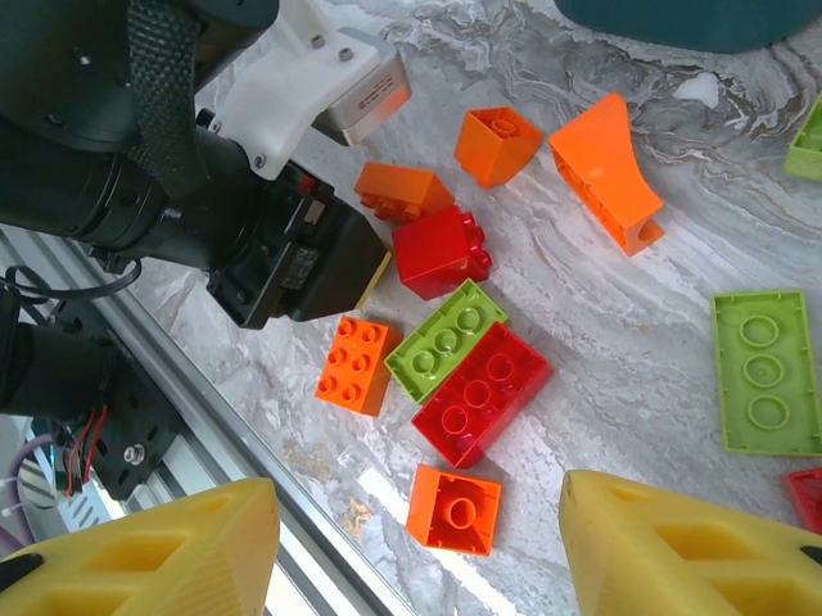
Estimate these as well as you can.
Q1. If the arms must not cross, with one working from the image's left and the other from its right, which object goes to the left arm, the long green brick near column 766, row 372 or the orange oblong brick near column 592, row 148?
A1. The orange oblong brick.

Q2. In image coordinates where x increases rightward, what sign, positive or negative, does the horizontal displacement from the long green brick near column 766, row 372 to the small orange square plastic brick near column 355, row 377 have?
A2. Negative.

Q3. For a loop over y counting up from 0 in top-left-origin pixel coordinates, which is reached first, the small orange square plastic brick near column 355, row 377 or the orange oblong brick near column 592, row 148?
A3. The orange oblong brick.

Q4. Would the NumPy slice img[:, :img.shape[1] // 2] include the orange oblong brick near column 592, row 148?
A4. No.

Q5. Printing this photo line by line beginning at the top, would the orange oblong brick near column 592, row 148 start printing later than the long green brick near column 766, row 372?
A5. No.

